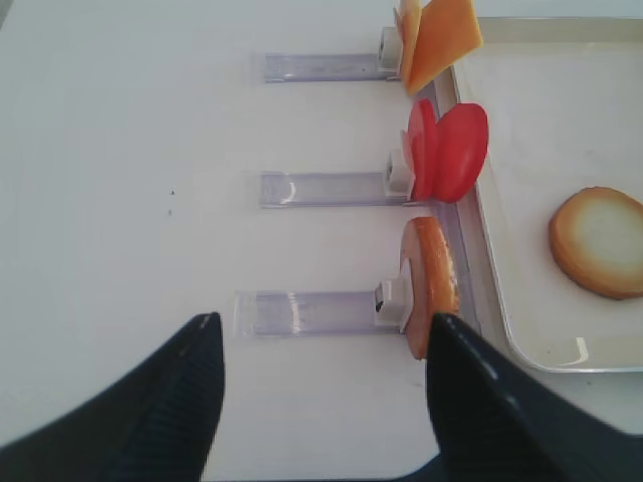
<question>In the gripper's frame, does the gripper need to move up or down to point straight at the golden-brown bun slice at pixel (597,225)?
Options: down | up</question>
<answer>down</answer>
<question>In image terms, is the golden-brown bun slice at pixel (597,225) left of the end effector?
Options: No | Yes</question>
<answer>No</answer>
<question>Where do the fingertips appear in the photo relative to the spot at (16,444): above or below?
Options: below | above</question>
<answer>above</answer>
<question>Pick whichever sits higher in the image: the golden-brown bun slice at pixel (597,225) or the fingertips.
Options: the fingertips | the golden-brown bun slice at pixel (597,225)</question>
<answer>the golden-brown bun slice at pixel (597,225)</answer>
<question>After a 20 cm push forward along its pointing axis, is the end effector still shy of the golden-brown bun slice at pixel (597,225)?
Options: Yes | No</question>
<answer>Yes</answer>
